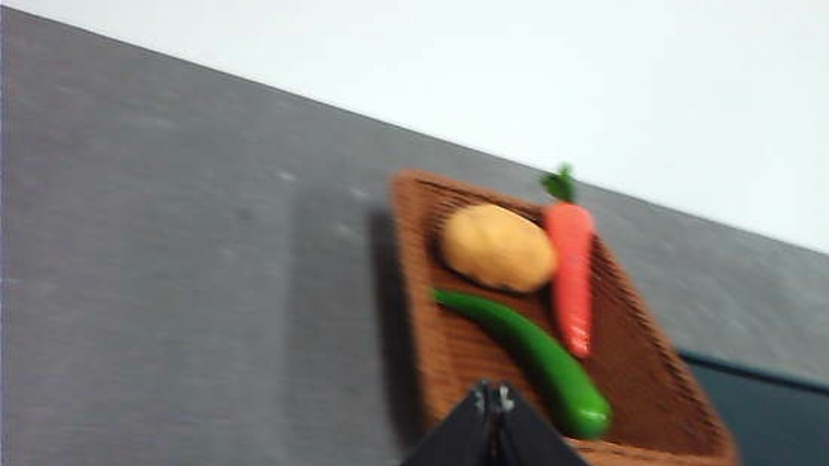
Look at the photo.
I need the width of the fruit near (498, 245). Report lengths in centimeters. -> 6 cm
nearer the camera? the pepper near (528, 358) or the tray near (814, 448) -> the pepper
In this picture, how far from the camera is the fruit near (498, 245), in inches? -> 20 in
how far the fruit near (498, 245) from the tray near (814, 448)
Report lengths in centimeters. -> 31 cm
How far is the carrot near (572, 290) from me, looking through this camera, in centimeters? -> 53 cm
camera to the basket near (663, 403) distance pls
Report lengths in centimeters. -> 45 cm
